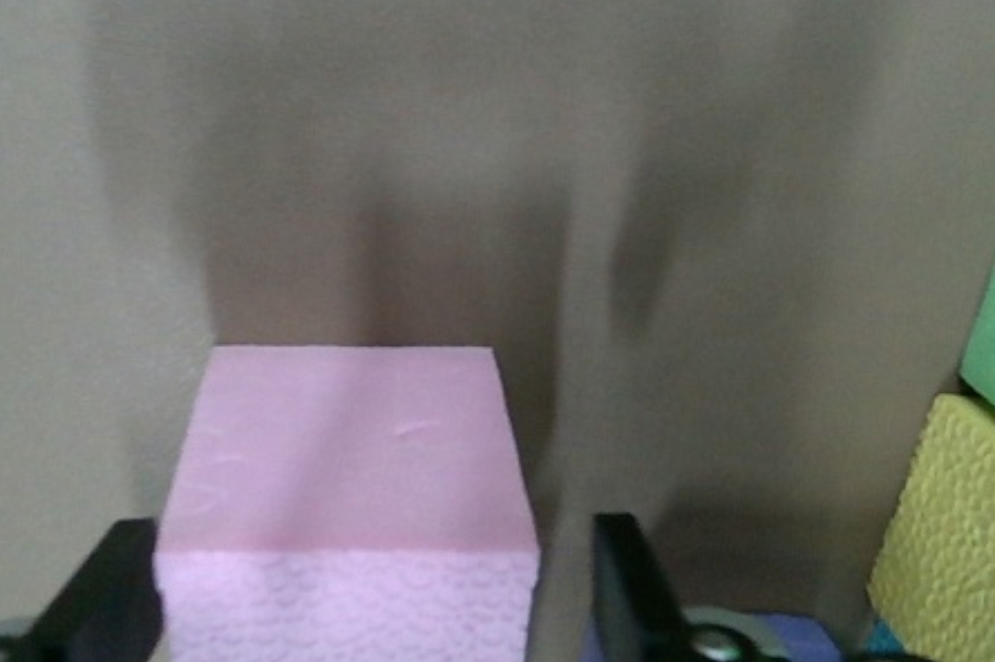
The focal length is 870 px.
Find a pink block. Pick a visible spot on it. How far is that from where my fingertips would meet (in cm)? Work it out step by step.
Where the fingertips would meet: at (376, 539), depth ≈ 16.4 cm
Pink block: at (347, 551), depth ≈ 12.8 cm
Forward = object depth - fingertip depth = 12.8 - 16.4 = -3.6 cm
Right of the fingertips ≈ -0.2 cm
Down from the fingertips ≈ -1.1 cm
Total distance = sqrt(forward^2 + right^2 + down^2) = sqrt((-3.6)^2 + (-0.2)^2 + (-1.1)^2) = 3.8 cm
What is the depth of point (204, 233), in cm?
17.5
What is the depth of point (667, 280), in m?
0.184
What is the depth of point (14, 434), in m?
0.189
